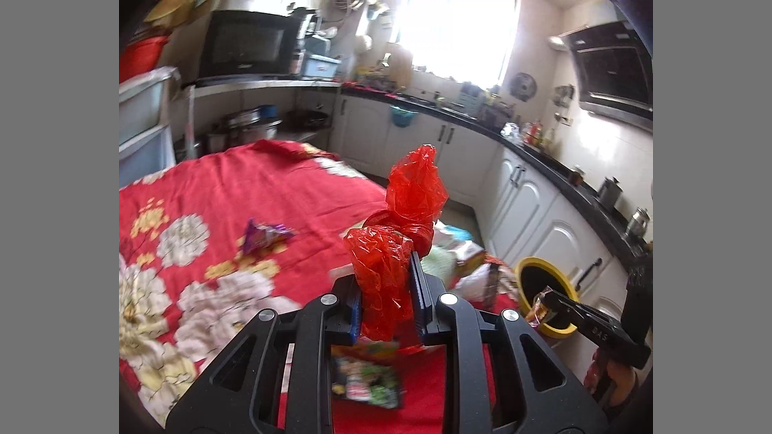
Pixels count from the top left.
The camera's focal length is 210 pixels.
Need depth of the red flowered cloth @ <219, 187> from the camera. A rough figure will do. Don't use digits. Thirty-one centimetres
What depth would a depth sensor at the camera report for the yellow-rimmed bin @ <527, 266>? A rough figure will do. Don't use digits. Forty-nine centimetres
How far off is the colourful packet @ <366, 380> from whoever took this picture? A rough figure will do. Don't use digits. Fifteen centimetres
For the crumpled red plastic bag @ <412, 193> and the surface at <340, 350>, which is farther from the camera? The surface at <340, 350>
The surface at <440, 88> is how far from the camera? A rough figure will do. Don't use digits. One hundred sixty-six centimetres
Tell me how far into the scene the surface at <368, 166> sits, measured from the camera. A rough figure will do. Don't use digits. One hundred sixty-four centimetres
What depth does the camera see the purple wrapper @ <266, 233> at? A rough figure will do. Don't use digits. Twenty-five centimetres
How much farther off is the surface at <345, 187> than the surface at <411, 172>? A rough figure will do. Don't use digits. Thirty centimetres
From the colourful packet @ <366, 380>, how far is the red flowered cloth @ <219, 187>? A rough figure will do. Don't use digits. Forty-two centimetres
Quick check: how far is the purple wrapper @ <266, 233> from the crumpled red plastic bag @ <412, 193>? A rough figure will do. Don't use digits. Twenty-two centimetres
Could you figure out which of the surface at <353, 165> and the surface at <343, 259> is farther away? The surface at <353, 165>
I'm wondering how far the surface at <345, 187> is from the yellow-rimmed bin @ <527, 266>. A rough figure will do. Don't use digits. Fifty-six centimetres
